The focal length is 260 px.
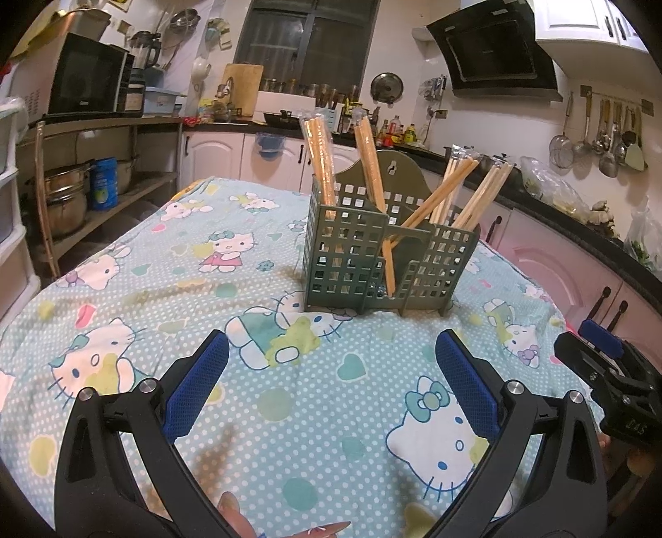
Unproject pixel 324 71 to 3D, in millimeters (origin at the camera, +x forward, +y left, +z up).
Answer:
(1774, 55, 1691)

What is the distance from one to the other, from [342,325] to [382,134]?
78.41 inches

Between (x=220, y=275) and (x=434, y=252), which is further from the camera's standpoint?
(x=220, y=275)

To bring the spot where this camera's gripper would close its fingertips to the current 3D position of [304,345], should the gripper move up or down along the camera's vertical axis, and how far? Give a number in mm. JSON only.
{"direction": "down", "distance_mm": 34}

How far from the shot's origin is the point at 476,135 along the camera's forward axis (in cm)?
129.9

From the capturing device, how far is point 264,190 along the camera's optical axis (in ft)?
2.020

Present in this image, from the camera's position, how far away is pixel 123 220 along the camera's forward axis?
3.018 feet

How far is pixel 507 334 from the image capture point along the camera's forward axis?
0.264m

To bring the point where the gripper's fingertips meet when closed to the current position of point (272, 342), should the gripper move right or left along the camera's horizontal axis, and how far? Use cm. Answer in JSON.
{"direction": "left", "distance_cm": 4.8}

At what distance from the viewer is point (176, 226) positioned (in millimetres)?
354

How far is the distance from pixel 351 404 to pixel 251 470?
85 mm

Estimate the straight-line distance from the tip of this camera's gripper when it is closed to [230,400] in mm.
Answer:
89

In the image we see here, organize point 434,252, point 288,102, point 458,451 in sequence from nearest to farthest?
point 458,451 → point 434,252 → point 288,102

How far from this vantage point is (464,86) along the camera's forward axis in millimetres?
1218

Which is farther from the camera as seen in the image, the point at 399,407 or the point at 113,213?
the point at 113,213

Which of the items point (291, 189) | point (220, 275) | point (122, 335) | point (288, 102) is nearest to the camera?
point (122, 335)

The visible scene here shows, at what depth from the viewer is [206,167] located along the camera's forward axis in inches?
56.01

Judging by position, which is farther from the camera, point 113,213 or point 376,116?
point 376,116

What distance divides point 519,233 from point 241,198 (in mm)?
718

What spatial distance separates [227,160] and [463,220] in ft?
5.100

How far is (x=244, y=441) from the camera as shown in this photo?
12.1 centimetres

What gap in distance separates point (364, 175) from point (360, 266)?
0.097 metres

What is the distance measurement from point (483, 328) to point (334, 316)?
0.187 meters

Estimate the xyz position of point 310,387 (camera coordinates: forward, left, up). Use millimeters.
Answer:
(171, 14, -90)

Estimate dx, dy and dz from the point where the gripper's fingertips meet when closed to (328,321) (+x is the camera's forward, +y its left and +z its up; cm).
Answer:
(10.8, 0.1, -2.0)

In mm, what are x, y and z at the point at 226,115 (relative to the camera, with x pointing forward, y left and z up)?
(1579, 785, 1123)

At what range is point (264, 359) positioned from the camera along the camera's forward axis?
0.184m
